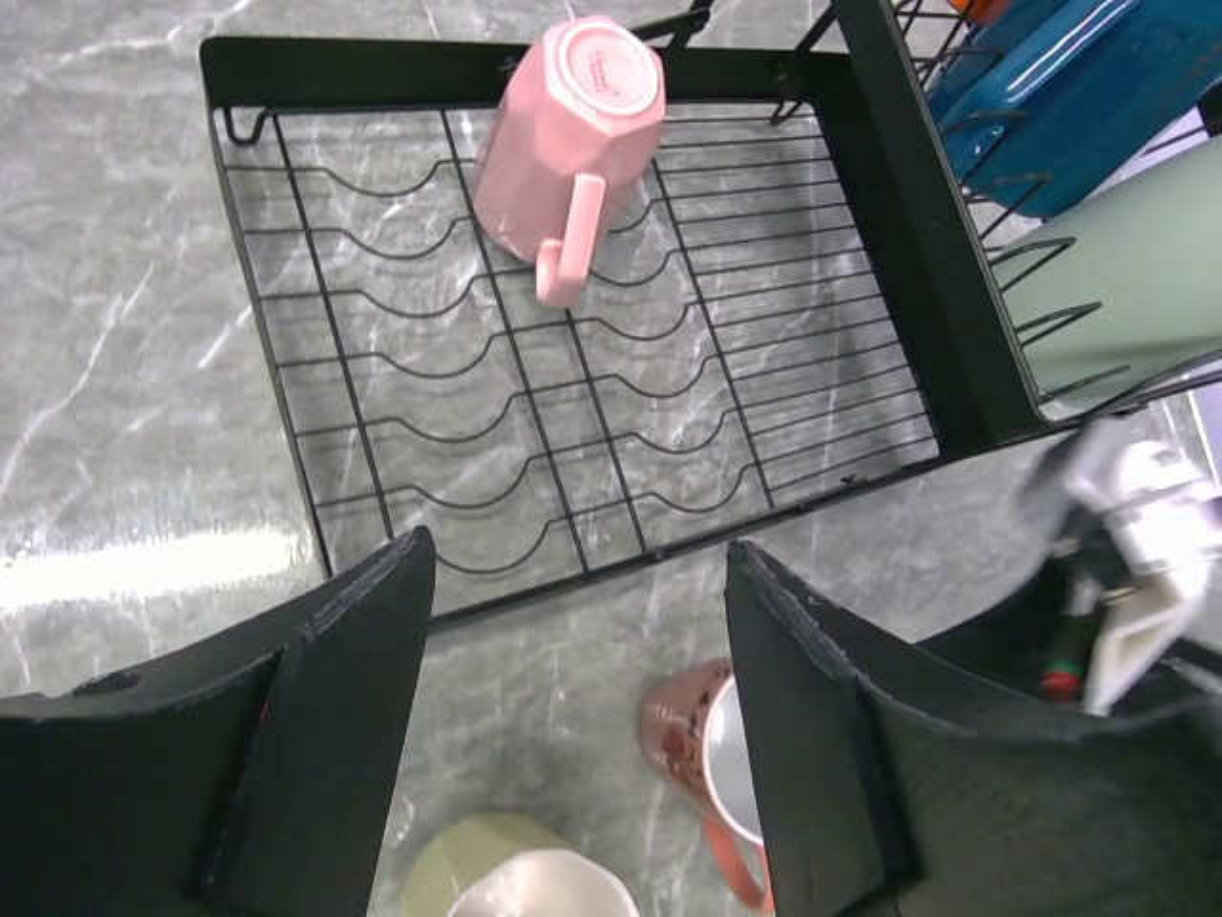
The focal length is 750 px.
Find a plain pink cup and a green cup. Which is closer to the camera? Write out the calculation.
Plain pink cup: at (575, 138), depth: about 33.2 cm
Green cup: at (493, 864), depth: about 26.8 cm
Depths: 26.8 < 33.2
Closer to the camera: green cup
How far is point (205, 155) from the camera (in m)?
0.393
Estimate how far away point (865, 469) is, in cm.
50.9
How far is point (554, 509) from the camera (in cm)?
40.9
